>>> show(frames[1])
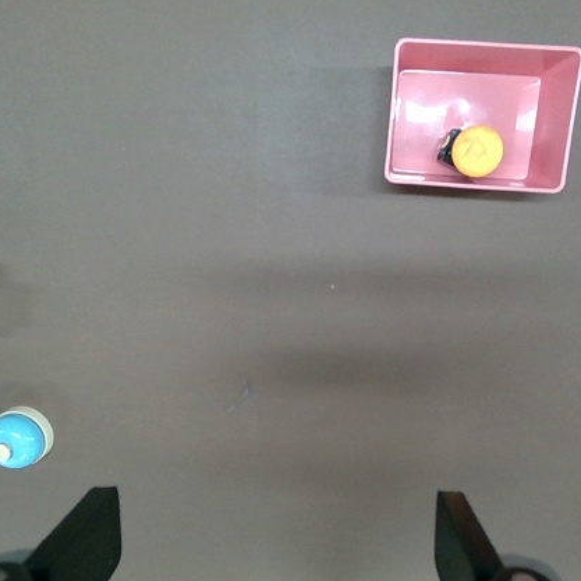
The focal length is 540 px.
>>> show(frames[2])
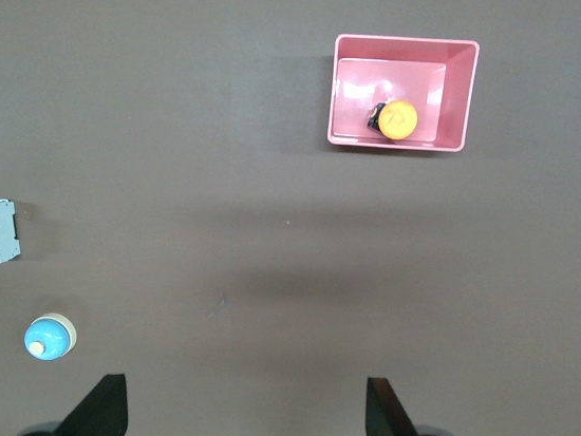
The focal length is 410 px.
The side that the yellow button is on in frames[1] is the right.
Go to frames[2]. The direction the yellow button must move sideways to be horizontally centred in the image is left.
